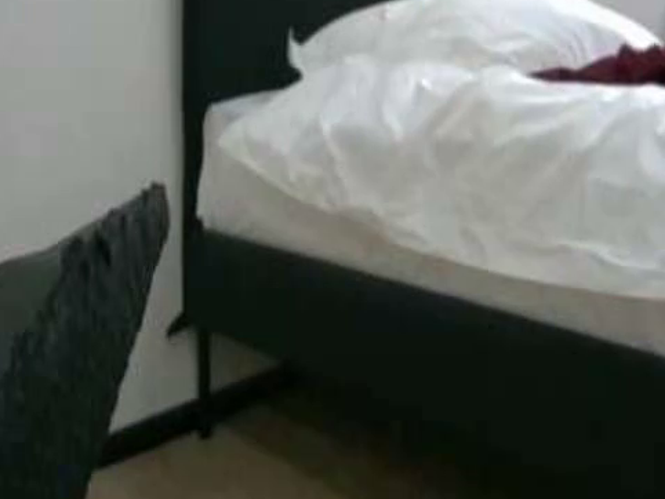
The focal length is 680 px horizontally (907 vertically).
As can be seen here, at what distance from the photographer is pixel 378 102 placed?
0.99 meters

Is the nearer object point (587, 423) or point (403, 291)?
point (587, 423)

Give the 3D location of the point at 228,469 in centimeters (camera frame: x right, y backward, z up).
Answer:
(-18.5, -125.1, -29.8)

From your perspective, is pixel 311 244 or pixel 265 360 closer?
pixel 311 244

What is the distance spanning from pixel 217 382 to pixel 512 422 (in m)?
0.72

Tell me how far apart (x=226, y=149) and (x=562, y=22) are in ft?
2.24

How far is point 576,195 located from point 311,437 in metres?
0.76

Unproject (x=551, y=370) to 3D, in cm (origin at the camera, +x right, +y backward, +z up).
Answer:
(26.6, -80.1, -11.0)

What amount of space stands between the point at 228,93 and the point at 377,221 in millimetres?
497

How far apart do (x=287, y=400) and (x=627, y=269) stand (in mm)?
923

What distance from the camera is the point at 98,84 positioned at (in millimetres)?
1173

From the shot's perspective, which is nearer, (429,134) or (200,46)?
(429,134)

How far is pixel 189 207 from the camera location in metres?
1.32

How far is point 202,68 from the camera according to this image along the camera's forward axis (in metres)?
1.27

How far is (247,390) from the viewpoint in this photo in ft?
4.80

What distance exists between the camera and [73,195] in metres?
1.16

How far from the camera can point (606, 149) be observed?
0.74 meters

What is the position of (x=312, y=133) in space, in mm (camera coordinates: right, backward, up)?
(-28, -1043, 136)

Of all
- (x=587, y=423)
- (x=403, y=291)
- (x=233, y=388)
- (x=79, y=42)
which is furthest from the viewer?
(x=233, y=388)

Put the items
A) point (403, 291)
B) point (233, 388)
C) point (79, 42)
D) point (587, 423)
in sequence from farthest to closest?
point (233, 388) > point (79, 42) > point (403, 291) > point (587, 423)

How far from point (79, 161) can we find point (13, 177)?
4.18 inches

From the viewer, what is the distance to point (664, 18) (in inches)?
127.98

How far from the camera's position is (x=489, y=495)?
115.4 cm
